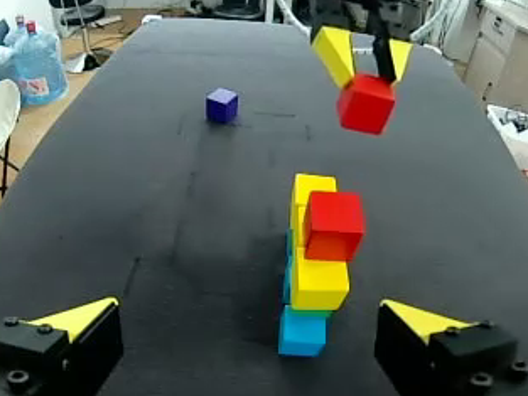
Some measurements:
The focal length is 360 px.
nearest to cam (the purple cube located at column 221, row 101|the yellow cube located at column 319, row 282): The yellow cube.
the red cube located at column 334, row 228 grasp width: 3.4 cm.
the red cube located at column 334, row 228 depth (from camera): 19.4 cm.
